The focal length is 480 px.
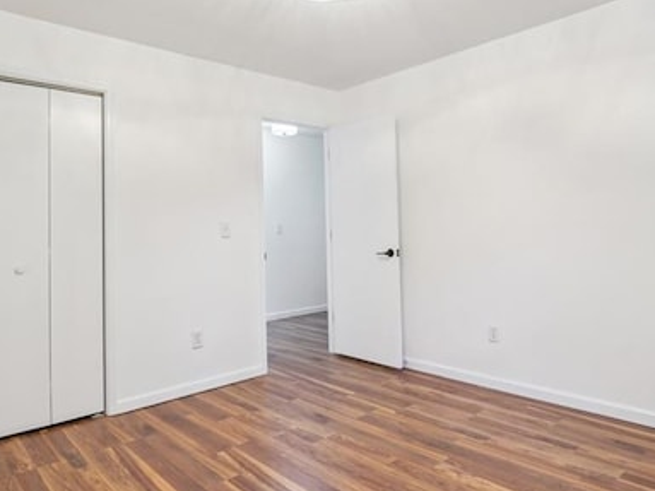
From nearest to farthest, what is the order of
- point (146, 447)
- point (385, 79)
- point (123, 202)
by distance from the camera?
point (146, 447) < point (123, 202) < point (385, 79)

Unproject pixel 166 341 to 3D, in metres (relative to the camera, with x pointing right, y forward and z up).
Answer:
(-1.11, 3.28, -0.66)

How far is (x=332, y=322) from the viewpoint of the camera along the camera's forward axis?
442 cm

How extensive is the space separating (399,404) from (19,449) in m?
2.20

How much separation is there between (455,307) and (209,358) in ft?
6.14

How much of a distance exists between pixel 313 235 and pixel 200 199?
126 inches

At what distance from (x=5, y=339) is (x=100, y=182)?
1.06 meters

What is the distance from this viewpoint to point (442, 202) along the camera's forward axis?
12.0 feet

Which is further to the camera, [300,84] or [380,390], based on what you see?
[300,84]

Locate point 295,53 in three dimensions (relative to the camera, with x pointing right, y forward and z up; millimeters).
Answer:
(-235, 3411, 1383)

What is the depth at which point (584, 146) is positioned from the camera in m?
2.88

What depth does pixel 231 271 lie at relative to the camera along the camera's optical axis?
365 cm

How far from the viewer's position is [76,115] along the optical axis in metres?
2.94

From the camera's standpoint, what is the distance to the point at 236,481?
7.25ft

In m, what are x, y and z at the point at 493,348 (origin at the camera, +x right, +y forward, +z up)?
(1.17, 3.36, -0.72)

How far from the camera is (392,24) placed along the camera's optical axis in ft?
9.72

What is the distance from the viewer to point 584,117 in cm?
288

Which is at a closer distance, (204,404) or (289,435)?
(289,435)

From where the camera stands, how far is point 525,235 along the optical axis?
317 cm

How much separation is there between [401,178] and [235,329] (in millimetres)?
1796

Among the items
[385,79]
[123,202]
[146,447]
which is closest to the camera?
[146,447]

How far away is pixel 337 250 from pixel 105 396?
220cm

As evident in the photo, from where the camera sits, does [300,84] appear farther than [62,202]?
Yes
